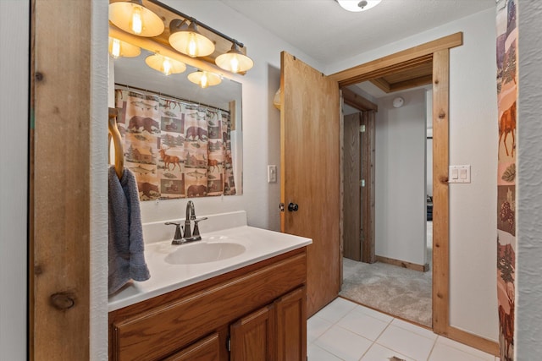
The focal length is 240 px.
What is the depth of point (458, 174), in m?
1.675
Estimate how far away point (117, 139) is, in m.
0.687
